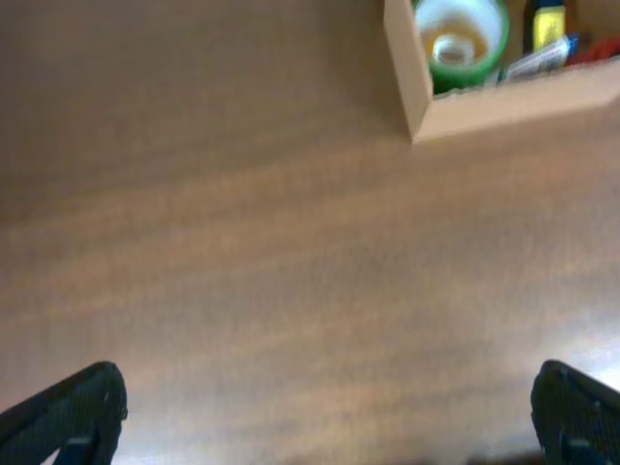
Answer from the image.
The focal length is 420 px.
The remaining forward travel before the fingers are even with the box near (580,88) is 0.290 meters.
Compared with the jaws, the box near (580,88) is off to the right.
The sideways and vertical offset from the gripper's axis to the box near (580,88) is 0.203 meters right and 0.029 meters up.
